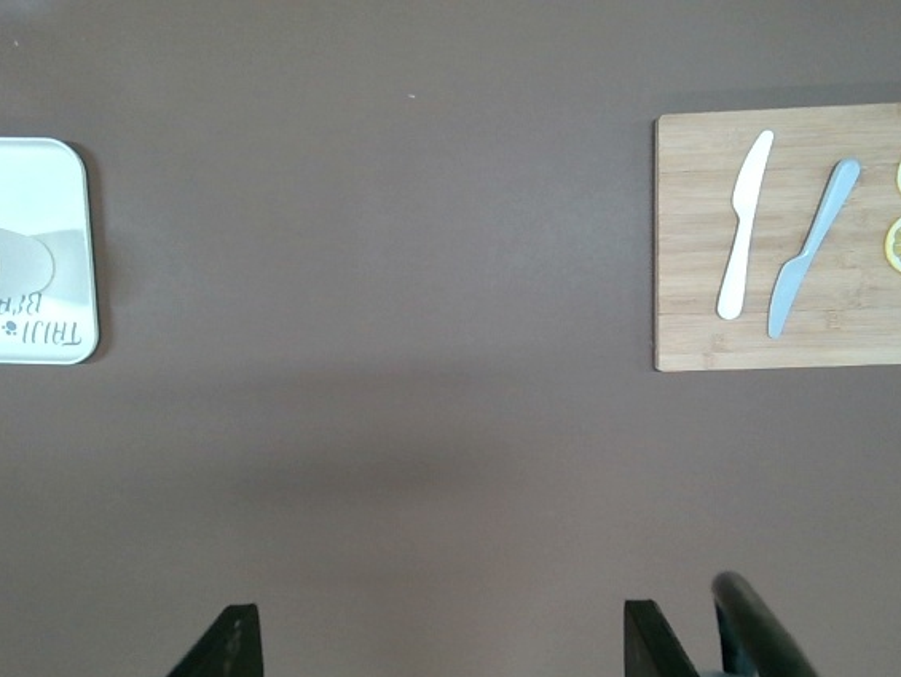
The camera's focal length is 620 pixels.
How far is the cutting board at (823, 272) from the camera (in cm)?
57.2
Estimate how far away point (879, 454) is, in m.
0.616
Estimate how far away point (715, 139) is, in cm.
56.2
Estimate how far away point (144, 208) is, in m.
0.607
